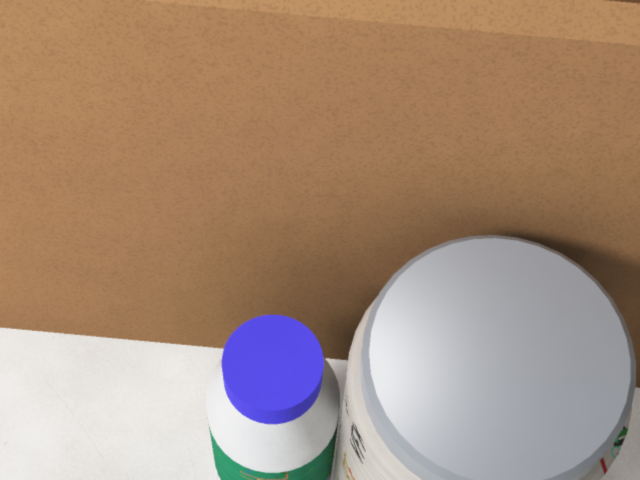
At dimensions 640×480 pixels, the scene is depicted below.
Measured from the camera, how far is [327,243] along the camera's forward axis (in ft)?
1.353

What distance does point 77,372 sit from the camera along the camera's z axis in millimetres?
498

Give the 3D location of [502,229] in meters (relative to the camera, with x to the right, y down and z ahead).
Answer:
(0.054, -0.003, 0.393)

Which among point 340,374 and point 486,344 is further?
point 340,374

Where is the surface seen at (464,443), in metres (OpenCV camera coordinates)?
(0.039, 0.055, 0.356)

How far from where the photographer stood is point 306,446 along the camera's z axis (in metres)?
0.409

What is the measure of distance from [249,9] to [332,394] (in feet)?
0.489

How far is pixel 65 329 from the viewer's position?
0.500 meters

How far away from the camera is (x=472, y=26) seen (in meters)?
0.305

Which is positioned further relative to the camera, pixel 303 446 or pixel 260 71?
pixel 303 446

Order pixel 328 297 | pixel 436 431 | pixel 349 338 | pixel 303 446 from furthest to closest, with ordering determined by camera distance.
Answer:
pixel 349 338 → pixel 328 297 → pixel 303 446 → pixel 436 431

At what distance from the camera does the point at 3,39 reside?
1.067 feet

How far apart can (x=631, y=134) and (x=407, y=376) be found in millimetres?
89

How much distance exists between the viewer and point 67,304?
0.477m

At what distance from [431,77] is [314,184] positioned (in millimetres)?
66

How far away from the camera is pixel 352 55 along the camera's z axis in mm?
318

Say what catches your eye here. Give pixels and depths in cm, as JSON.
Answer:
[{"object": "bottle", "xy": [273, 404], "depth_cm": 38.4}]

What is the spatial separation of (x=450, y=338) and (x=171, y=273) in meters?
0.115
